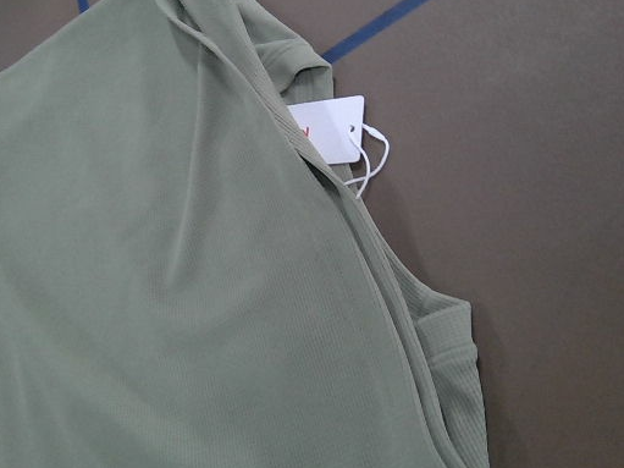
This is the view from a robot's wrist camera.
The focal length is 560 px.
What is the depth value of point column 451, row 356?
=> ~25.6 centimeters
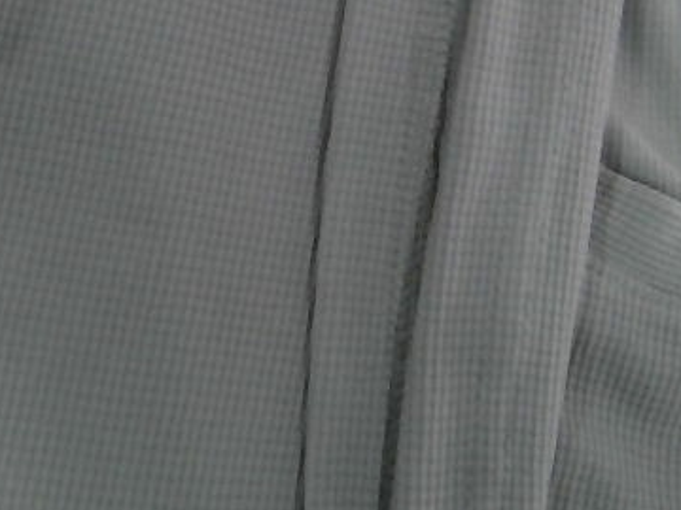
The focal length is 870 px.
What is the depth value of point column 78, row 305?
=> ~16.0 centimeters
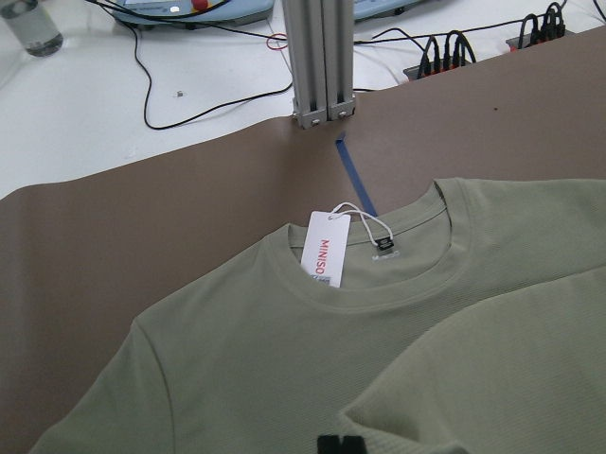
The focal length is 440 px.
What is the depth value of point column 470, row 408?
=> ~33.6 centimeters
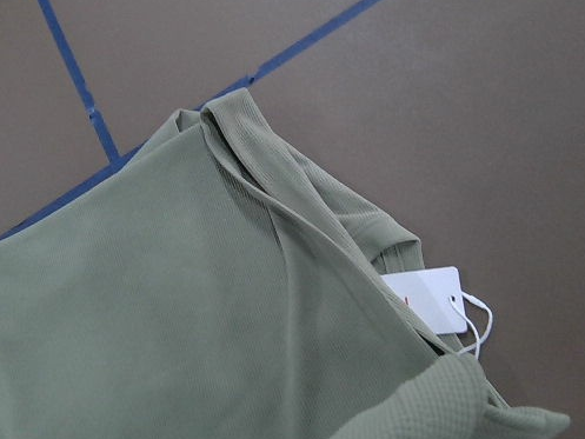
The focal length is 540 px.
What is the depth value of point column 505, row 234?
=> ~33.7 centimeters
